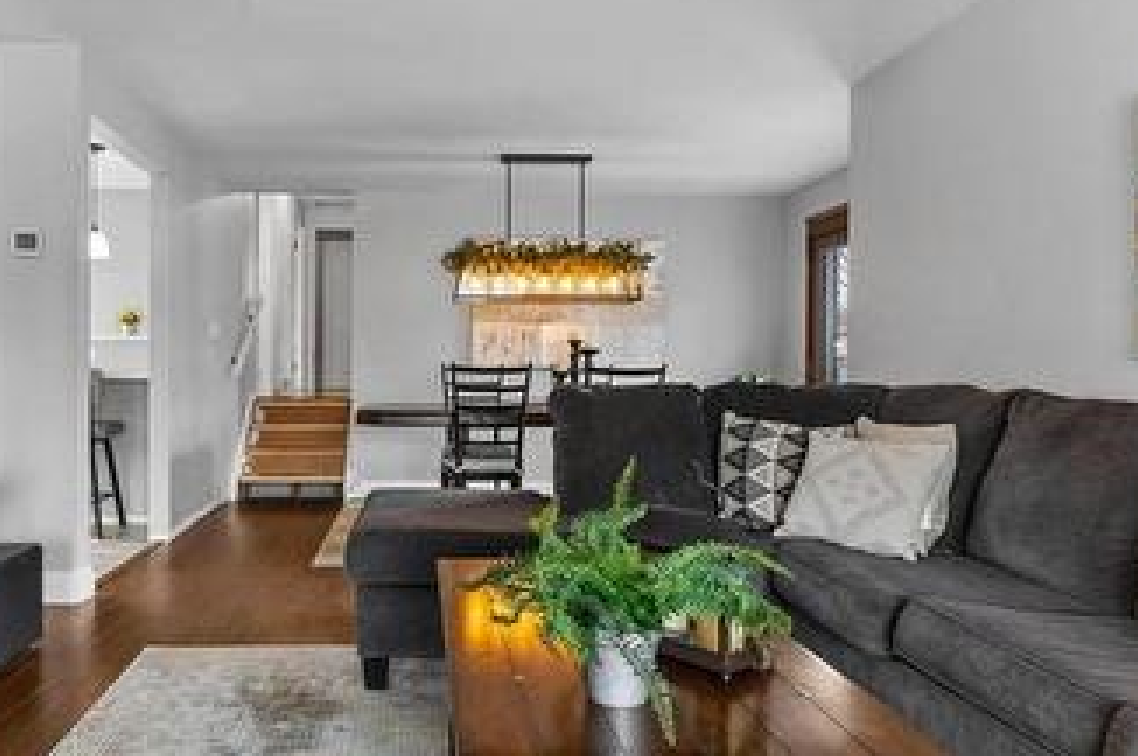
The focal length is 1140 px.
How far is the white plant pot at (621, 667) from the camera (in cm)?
185.8
